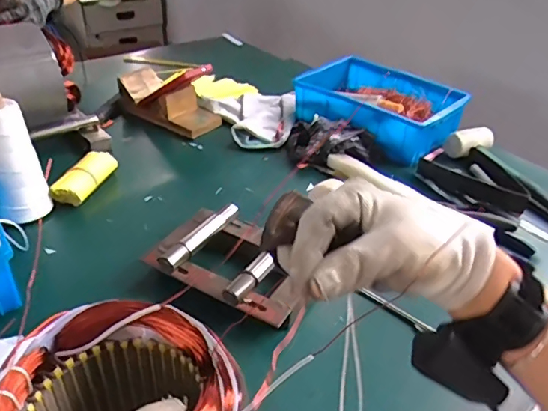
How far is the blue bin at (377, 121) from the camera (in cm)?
93.9
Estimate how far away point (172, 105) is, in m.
0.916
